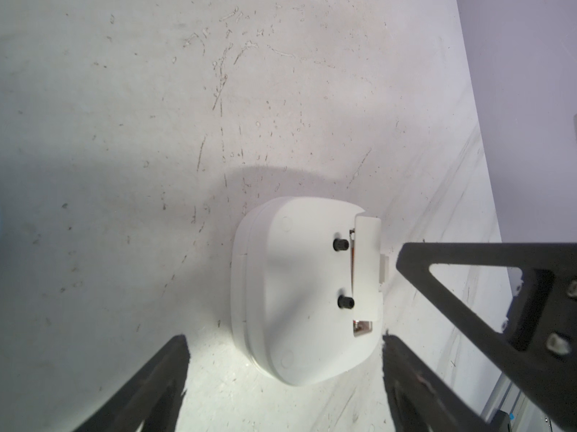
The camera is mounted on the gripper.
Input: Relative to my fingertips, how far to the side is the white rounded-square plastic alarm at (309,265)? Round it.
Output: 1 cm to the right
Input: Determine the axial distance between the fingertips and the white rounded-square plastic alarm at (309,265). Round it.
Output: 4 cm
